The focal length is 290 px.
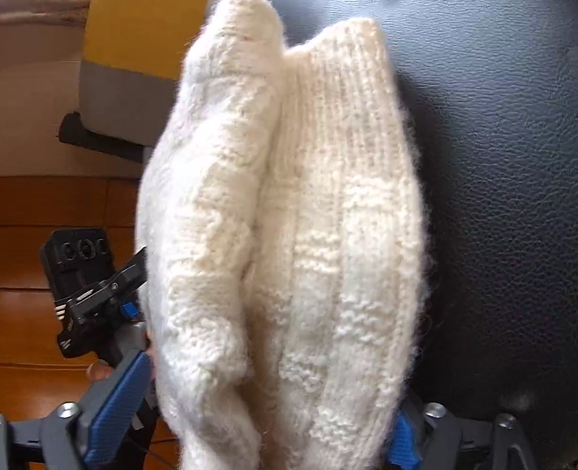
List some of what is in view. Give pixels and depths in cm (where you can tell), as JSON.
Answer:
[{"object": "seat", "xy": [513, 176]}, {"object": "sweater", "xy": [303, 223], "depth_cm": 8.4}]

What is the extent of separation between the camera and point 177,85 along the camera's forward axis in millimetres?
842

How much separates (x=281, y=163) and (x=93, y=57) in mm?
1062

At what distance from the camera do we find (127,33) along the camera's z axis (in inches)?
25.18

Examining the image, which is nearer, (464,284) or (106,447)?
(106,447)

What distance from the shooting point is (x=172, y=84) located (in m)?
0.834

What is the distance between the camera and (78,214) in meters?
1.271

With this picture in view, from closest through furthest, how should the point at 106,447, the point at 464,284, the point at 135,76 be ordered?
the point at 106,447, the point at 464,284, the point at 135,76

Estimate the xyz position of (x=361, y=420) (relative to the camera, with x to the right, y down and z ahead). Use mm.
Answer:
(24, 55, 73)

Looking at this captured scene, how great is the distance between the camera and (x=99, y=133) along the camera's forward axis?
0.959 meters

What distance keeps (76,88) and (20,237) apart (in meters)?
0.813

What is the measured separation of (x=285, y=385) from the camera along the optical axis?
0.082 meters

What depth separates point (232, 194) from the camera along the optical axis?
8.0 cm

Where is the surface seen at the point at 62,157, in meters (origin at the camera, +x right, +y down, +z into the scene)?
(-1.184, -0.466, 1.152)

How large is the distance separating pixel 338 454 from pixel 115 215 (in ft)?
5.411

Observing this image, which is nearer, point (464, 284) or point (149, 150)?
point (464, 284)

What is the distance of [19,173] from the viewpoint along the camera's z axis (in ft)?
3.522

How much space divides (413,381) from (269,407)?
64 millimetres
